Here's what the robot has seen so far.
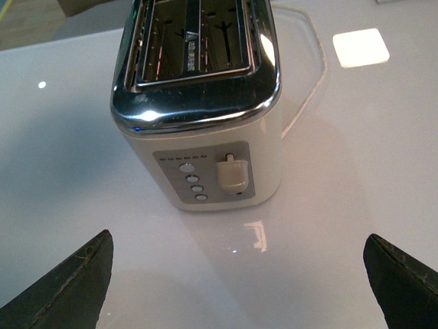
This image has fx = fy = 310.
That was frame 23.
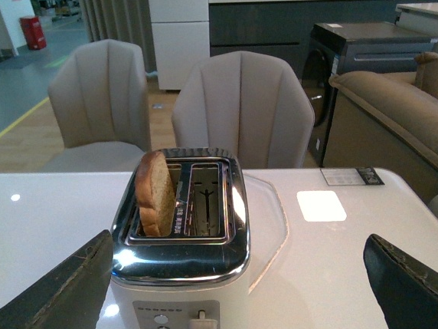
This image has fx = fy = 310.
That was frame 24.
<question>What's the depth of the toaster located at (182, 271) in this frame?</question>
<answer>Roughly 27.5 centimetres.</answer>
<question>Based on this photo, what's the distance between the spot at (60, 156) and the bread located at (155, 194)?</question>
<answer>Looks like 125.5 centimetres.</answer>
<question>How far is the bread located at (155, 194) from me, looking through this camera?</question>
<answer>Roughly 34.6 centimetres.</answer>
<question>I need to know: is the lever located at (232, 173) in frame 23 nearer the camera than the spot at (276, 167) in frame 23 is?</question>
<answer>Yes.</answer>
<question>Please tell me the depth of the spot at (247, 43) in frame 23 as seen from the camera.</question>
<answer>Its depth is about 27.2 centimetres.</answer>
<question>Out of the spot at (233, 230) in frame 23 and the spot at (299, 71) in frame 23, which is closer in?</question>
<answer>That would be the spot at (233, 230) in frame 23.</answer>
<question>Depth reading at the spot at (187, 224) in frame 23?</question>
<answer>Somewhere near 38.9 centimetres.</answer>
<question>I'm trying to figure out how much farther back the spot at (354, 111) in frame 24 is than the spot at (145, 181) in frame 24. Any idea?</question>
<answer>Around 125.5 centimetres deeper.</answer>
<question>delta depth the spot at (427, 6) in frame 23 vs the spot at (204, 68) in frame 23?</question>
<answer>Close to 27.0 centimetres.</answer>
